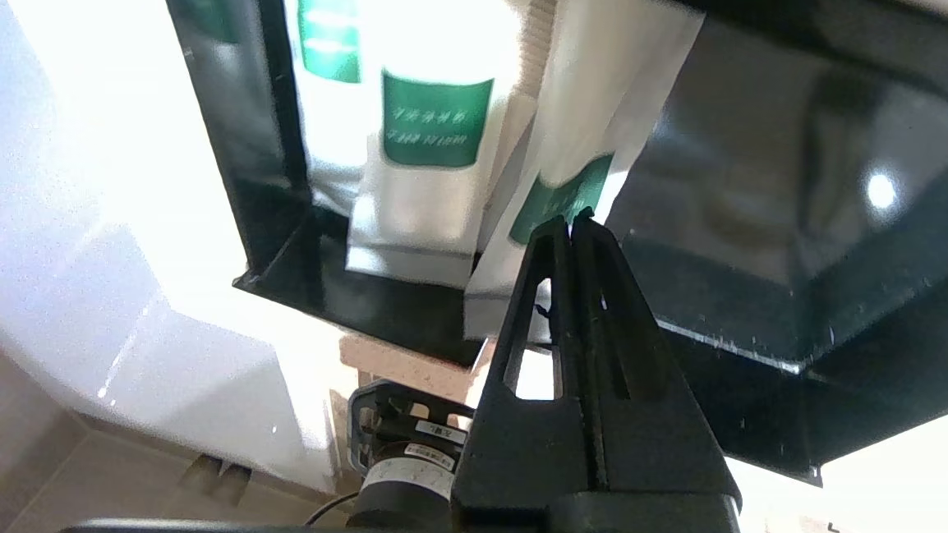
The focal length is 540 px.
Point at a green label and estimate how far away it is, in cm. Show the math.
Position in the image: (432, 112)
Edges: (384, 117), (483, 125)
Size in the image = √((483 - 384)² + (125 - 117)²) = 99 px
Actual size ≈ 2.4 cm
Depth = focal length · actual size / size in the image = 540 · 2.4 / 99 = 13.1 cm
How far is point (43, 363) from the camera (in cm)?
116.7
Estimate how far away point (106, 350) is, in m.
1.052
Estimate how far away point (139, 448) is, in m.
1.498
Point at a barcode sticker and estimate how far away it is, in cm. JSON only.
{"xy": [450, 434], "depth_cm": 42.6}
